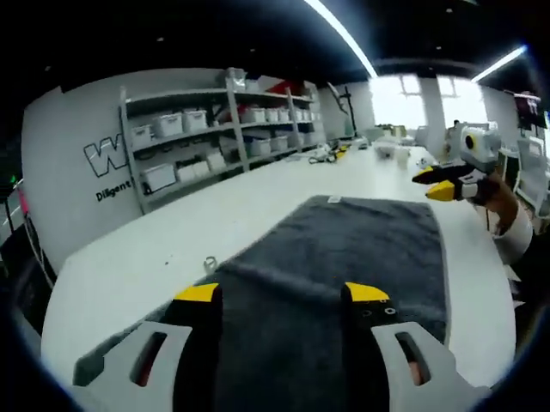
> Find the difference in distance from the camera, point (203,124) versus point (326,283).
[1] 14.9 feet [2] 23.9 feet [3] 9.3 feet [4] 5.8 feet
[4] 5.8 feet
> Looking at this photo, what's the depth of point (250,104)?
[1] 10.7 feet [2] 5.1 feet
[1] 10.7 feet
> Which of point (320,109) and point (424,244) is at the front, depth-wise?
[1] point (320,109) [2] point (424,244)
[2] point (424,244)
